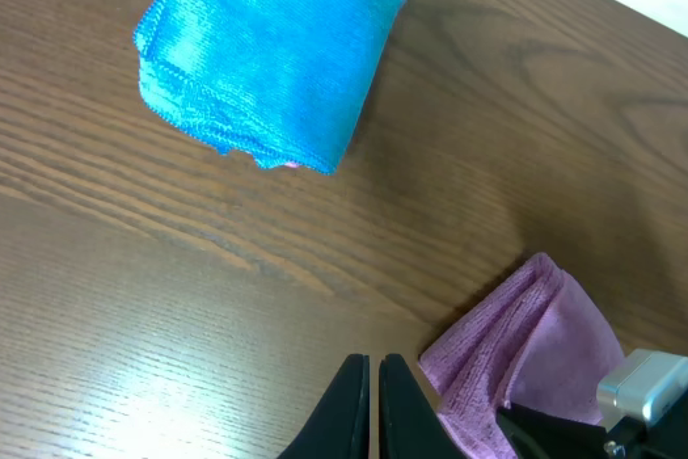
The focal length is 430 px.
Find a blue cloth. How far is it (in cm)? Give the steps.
Pixel: (261, 53)
Edge pixels: (140, 79), (371, 79)
Span in the image = 371 - 140 = 231 px
Actual span ≈ 13.8 cm
Distance = focal length * actual span / span in the image = 430 * 13.8 / 231 = 25.7 cm
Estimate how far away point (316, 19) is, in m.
0.260
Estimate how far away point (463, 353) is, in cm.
32.3
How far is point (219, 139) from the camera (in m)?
0.251
